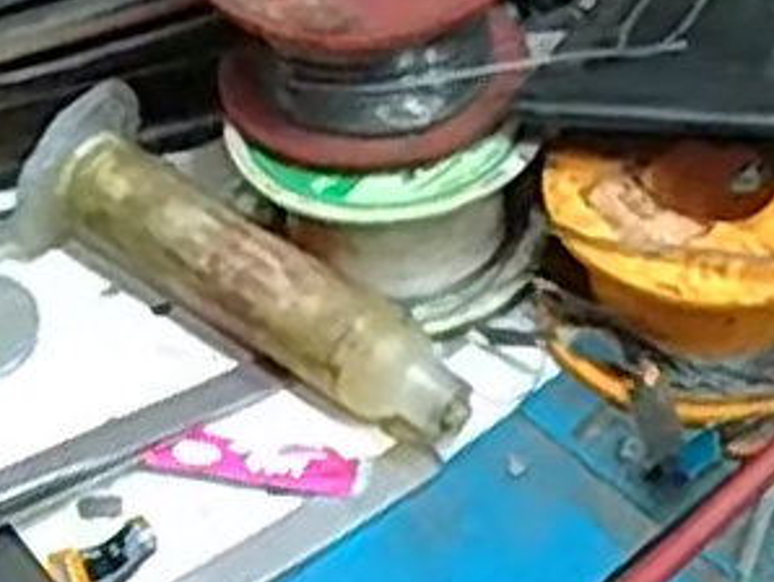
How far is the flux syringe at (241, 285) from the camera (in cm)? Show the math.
Endpoints: (41, 133), (432, 446)
Actual span ~ 8.4 cm
Apparent span = sqrt((432 - 41)**2 + (446 - 133)**2) = 501 px
Focal length ~ 1740 px
Depth = focal length * actual span / apparent span = 1740 * 8.4 / 501 = 29.2 cm
